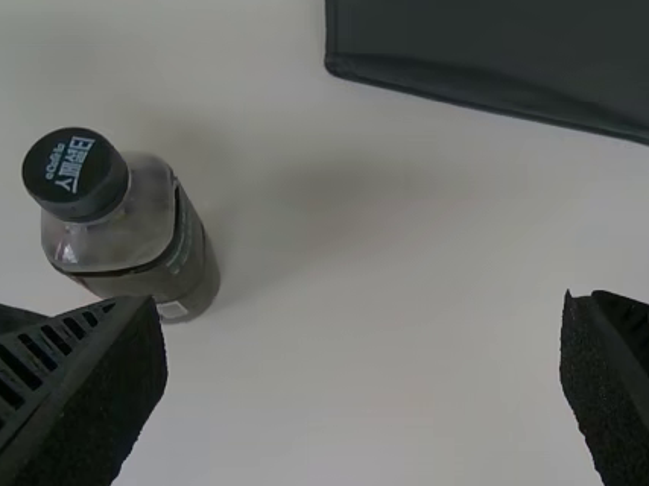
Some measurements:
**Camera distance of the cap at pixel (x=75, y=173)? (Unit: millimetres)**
The cap at pixel (x=75, y=173) sits about 254 mm away.

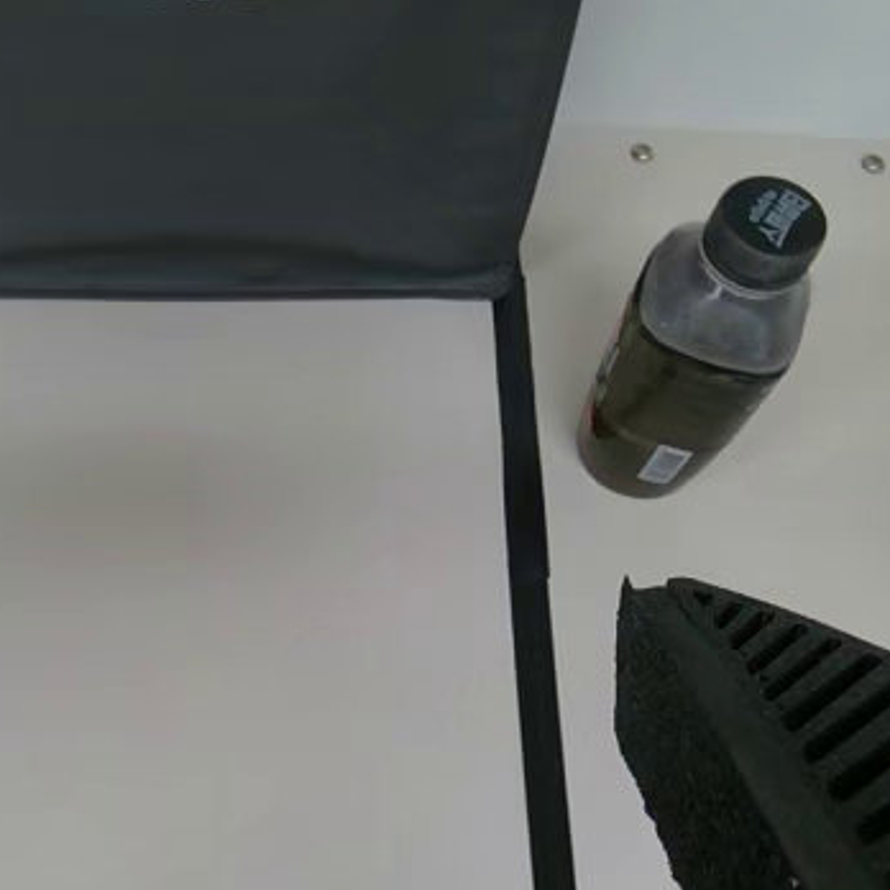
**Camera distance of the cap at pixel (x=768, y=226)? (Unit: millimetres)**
The cap at pixel (x=768, y=226) sits about 353 mm away.

